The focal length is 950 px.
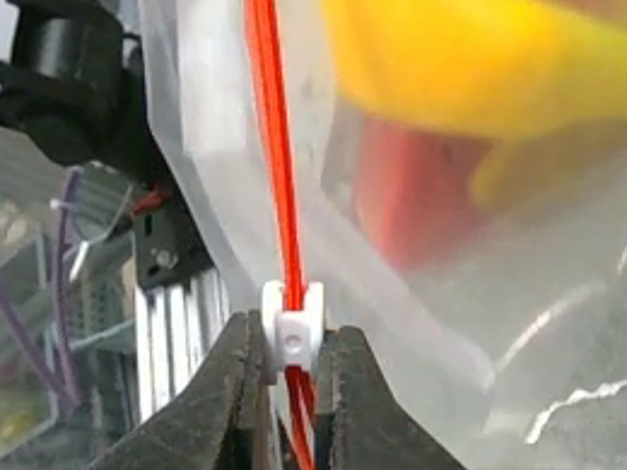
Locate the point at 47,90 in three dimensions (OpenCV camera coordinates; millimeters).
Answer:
(-147, -80, 528)

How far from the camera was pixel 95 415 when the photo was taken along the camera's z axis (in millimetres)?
648

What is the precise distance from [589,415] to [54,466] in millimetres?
393

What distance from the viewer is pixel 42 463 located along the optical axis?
0.671 m

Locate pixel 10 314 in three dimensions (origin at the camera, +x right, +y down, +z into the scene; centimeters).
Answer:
(-23.1, 6.1, 73.2)

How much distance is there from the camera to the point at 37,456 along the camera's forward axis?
676 mm

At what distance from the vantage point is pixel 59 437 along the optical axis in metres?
0.668

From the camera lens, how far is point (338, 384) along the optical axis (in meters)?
0.121

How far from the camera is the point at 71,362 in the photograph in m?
0.671

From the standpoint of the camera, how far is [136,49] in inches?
23.57

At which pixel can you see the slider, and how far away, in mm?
(295,321), 144 mm

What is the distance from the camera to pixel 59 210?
0.714 meters
